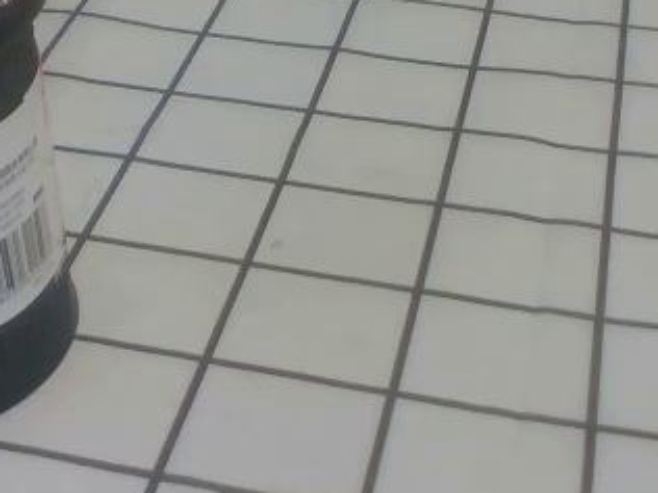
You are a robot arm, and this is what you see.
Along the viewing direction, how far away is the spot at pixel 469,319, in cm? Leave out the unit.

33.2

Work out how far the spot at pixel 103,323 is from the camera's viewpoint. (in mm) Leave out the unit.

327

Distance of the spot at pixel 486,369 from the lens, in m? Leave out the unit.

0.318

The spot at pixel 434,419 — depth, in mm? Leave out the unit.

304

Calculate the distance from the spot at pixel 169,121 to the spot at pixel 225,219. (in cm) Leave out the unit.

5.5

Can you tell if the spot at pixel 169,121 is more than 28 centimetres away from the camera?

Yes

